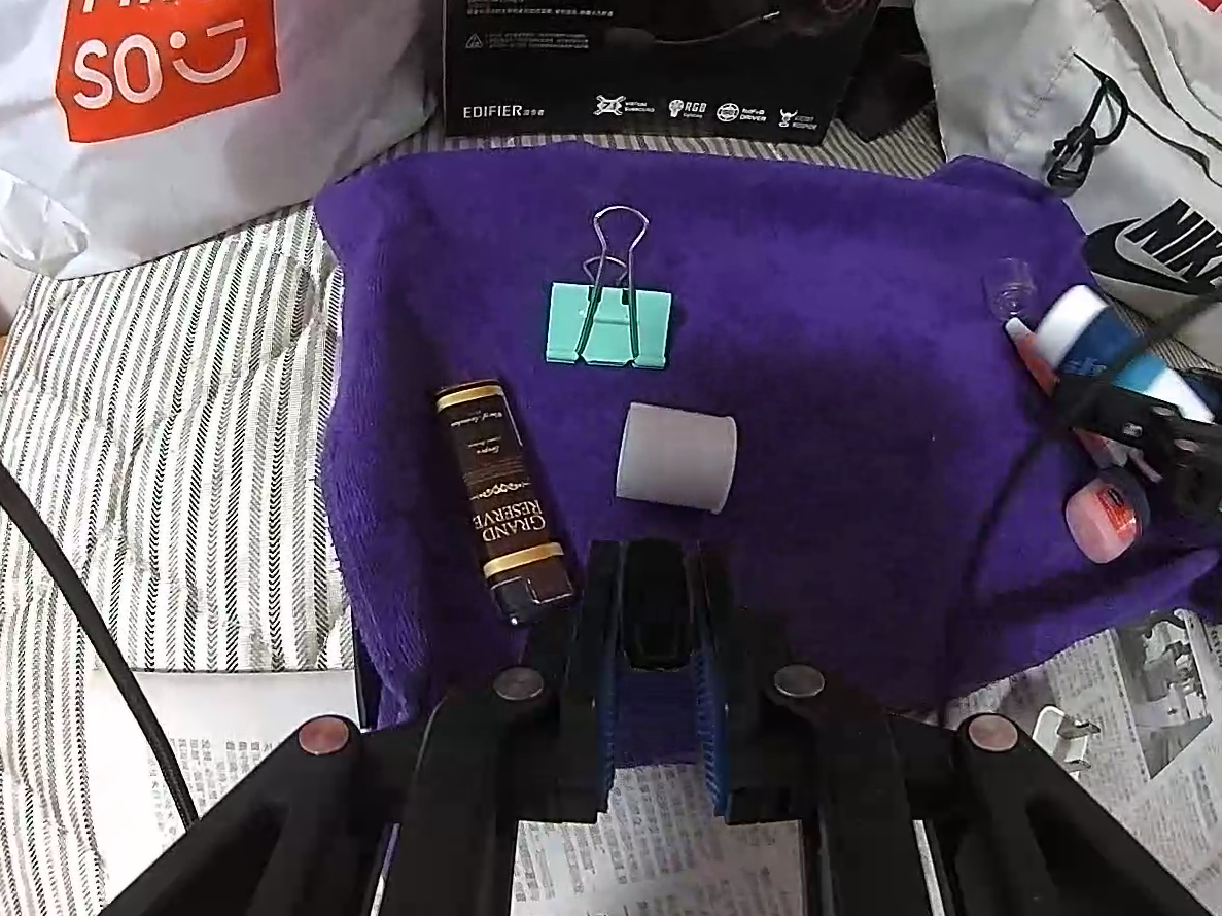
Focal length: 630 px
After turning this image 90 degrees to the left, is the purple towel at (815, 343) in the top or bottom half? Top.
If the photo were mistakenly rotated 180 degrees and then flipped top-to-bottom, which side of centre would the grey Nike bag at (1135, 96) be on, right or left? Left.
